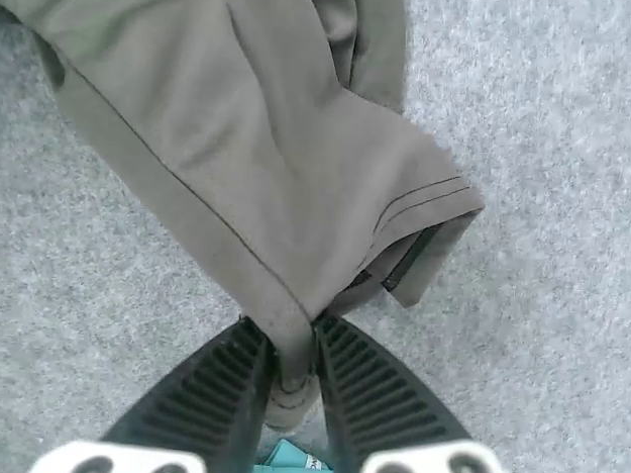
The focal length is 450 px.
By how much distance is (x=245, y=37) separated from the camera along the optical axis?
18.1cm

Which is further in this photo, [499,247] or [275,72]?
[499,247]

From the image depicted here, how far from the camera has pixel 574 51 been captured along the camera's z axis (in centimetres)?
24.9

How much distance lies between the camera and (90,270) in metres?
0.23

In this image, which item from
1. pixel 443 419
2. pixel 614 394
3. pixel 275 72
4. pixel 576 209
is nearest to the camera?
pixel 443 419

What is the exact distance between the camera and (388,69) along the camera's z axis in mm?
216

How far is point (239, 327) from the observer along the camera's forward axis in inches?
4.62

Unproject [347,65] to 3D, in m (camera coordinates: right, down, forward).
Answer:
(0.015, -0.078, 0.209)

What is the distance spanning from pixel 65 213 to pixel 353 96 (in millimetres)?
146

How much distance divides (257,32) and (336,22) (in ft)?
0.13

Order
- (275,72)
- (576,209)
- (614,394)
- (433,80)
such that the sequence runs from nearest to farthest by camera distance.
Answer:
(275,72) → (433,80) → (576,209) → (614,394)

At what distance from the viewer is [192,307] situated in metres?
0.24

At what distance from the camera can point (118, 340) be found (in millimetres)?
241

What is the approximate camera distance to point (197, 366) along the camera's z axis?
10.0 cm

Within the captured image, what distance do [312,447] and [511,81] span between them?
0.24m

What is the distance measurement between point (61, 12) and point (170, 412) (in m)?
0.16

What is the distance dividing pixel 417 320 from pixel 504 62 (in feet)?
0.50

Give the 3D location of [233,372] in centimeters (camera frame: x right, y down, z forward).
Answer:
(-1.8, 3.0, 10.1)

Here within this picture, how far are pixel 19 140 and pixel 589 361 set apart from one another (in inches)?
14.14

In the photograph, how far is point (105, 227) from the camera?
0.23 metres

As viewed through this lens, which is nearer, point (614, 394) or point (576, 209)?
point (576, 209)

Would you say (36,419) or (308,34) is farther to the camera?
(36,419)

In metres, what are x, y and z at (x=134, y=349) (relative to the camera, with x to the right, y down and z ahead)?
(-0.095, 0.060, 0.244)
